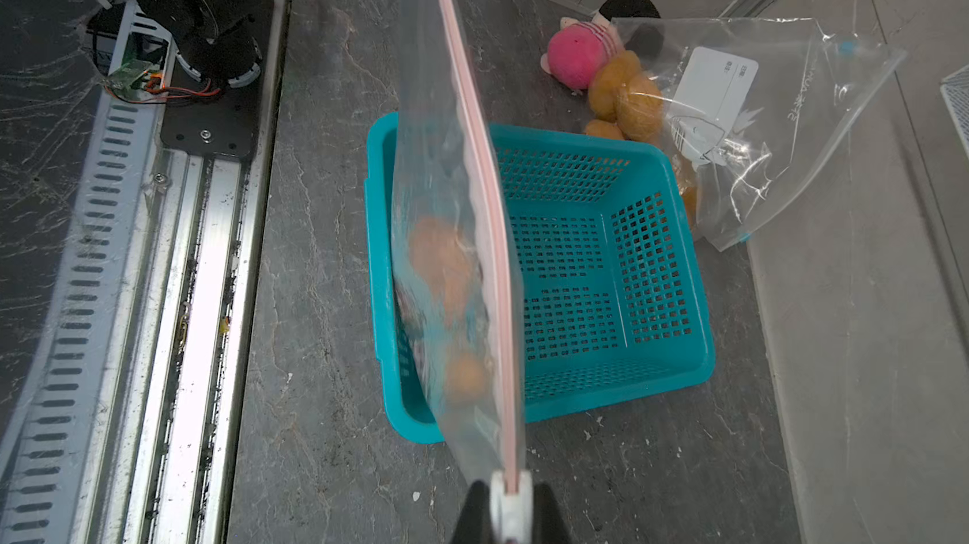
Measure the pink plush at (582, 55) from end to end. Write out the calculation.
Real size ≈ 7.7 cm
Opposite edges: (556, 34), (599, 69)
Size in pixels = √((599 - 556)² + (69 - 34)²) = 55 px
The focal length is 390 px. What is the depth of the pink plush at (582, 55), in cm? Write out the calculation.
Distance from the camera = focal length · real size / size in pixels = 390 · 7.7 / 55 = 54.6 cm
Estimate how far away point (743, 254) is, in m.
0.648
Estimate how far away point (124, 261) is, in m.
0.324
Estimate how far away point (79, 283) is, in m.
0.309
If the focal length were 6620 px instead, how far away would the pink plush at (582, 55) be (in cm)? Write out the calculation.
Distance from the camera = focal length · real size / size in pixels = 6620 · 7.7 / 55 = 926.8 cm
